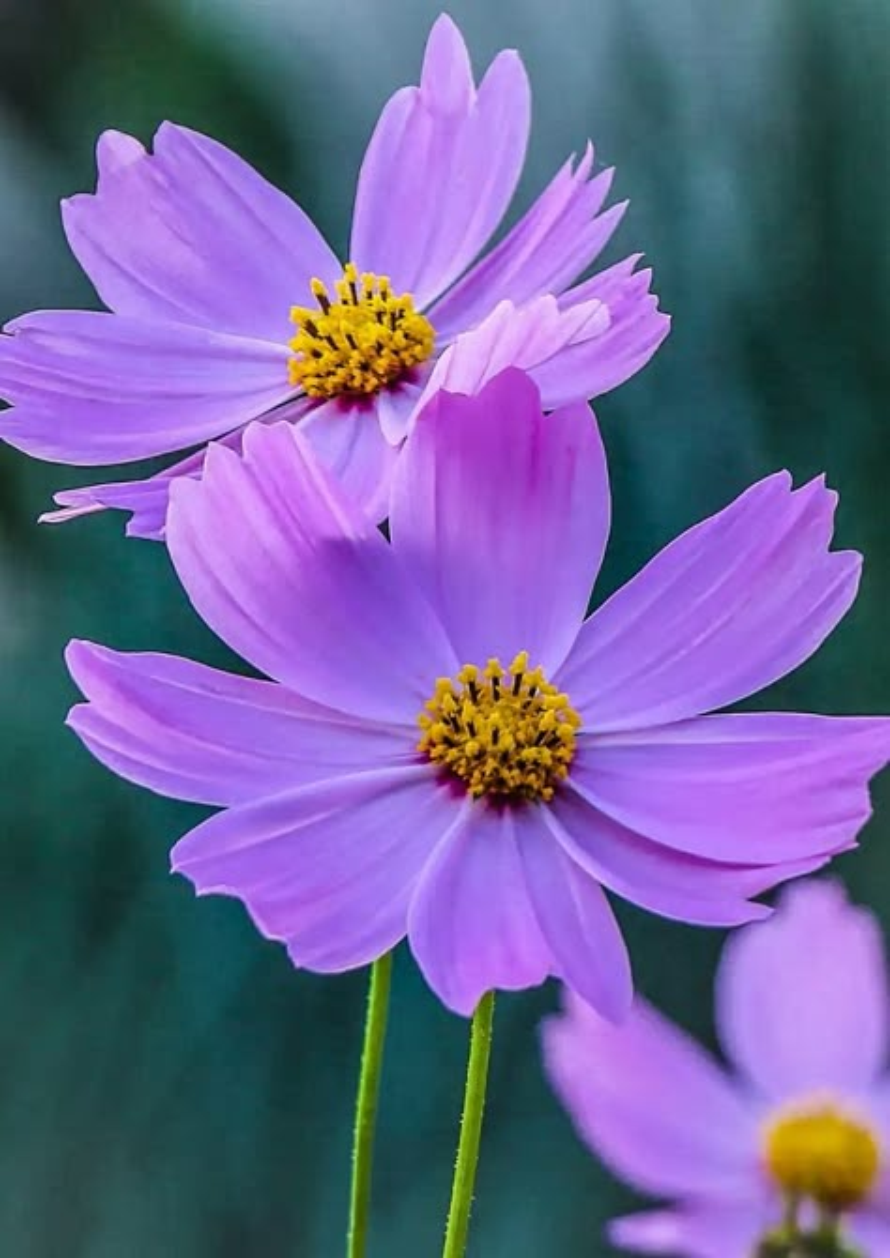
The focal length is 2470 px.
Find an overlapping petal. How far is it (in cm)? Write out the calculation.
Location: (216, 729)
Opposite edges: (77, 706), (412, 763)
Apparent size = sqrt((412 - 77)**2 + (763 - 706)**2) = 340 px
Actual size ~ 2.9 cm
Depth = focal length * actual size / apparent size = 2470 * 2.9 / 340 = 21.1 cm
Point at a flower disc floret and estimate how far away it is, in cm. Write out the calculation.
Location: (500, 731)
Opposite edges: (427, 705), (573, 755)
Apparent size = sqrt((573 - 427)**2 + (755 - 705)**2) = 154 px
Actual size ~ 1.4 cm
Depth = focal length * actual size / apparent size = 2470 * 1.4 / 154 = 22.5 cm
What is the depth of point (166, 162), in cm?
25.5
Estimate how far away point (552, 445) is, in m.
0.220
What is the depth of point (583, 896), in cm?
21.2
